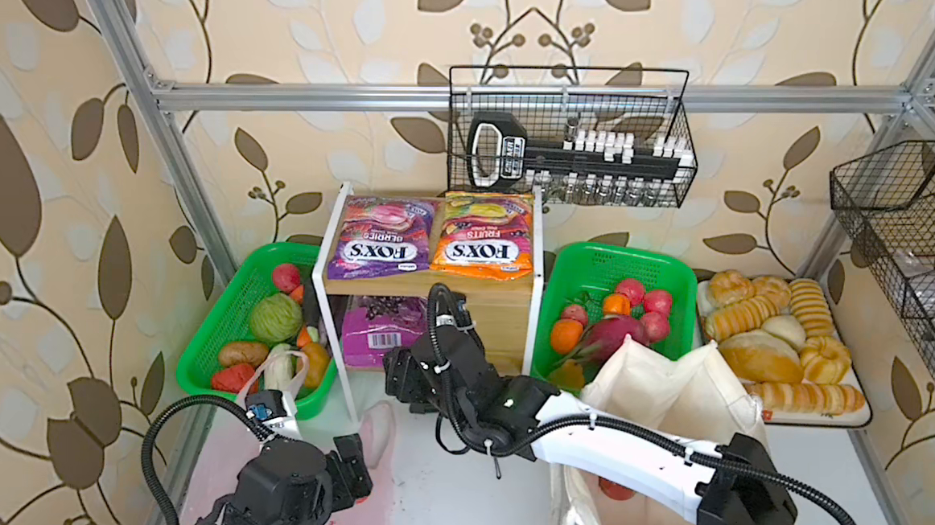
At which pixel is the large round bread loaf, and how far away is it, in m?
(758, 354), 1.044 m
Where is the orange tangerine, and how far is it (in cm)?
(567, 332), 107.5 cm
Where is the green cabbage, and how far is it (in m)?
(277, 318), 1.058 m
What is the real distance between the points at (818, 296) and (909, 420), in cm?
29.9
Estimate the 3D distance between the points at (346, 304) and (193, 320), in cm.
36.0
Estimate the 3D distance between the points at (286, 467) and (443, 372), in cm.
18.8
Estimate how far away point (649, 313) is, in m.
1.107
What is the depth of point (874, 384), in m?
1.054
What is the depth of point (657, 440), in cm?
53.6
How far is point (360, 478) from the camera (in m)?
0.634
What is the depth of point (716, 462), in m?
0.518
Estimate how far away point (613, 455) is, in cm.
56.5
